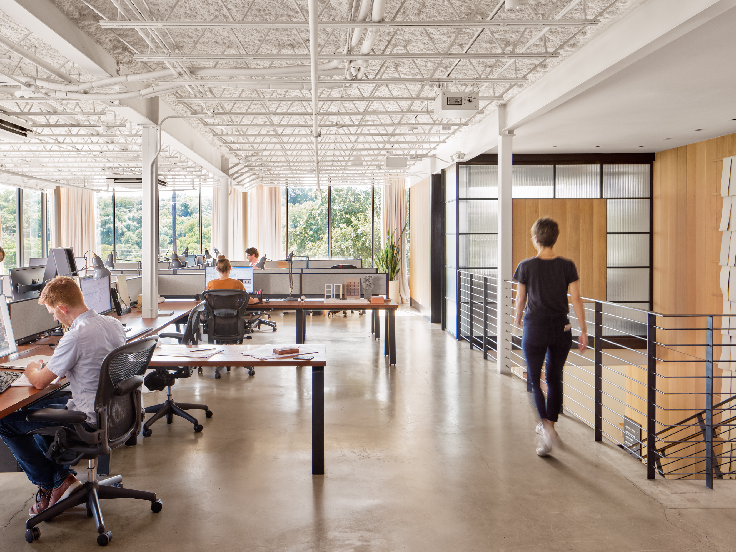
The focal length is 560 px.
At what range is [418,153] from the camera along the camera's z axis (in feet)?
34.2

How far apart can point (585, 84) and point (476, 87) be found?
1.87 m

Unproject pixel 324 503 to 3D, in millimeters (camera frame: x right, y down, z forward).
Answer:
(-247, 1255, 3130)

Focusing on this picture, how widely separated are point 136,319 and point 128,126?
3.90 metres

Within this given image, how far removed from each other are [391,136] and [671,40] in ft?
18.0

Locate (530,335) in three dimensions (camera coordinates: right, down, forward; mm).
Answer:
(1093, 398, 3946)

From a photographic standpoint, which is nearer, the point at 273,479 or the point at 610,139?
the point at 273,479

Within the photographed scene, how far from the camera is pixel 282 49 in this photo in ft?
16.7

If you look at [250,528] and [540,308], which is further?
[540,308]

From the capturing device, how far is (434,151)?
10.1 metres

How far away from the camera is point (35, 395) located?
107 inches

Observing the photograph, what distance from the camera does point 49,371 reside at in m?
2.76

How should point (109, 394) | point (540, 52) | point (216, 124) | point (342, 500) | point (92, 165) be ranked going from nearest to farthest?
point (109, 394)
point (342, 500)
point (540, 52)
point (216, 124)
point (92, 165)

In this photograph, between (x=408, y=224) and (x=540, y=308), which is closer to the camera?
(x=540, y=308)

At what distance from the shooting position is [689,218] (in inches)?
331

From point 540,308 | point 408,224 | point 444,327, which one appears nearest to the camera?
point 540,308

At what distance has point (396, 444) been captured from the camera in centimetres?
409

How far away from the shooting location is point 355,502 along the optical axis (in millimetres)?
3162

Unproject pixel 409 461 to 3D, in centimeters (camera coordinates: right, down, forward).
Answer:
(26, 122, 379)

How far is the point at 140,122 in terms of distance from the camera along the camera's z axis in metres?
5.89

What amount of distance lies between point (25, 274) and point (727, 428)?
7883 mm

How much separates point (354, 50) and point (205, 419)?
358cm

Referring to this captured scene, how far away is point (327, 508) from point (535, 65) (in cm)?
447
